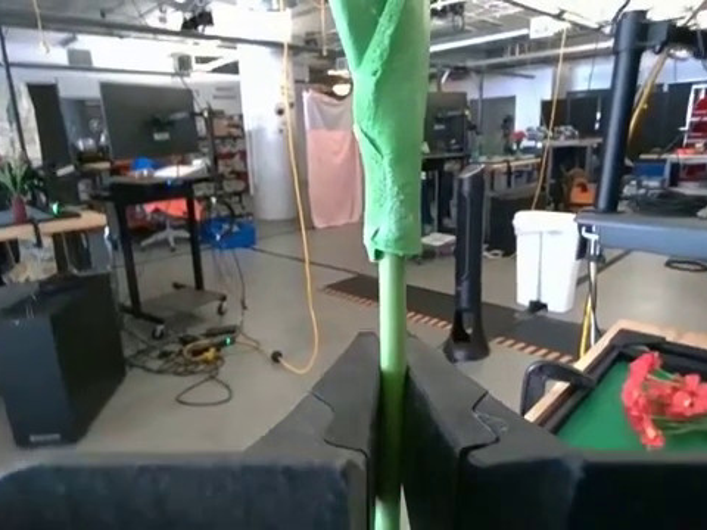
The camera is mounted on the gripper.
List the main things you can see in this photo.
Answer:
There is a gripper holding a green stem, red flowers, desks, a monitor, a white bin, a black box-shaped speaker, cables and a hanging pink and white curtain.
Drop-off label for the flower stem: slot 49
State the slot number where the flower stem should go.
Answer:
The flower stem should go in slot 49.
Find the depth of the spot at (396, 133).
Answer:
0.09 m.
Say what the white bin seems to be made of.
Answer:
Plastic
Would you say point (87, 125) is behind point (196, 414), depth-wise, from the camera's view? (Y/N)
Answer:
Y.
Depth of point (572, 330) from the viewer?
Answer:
2.91 m.
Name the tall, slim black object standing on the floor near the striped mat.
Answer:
A tower fan
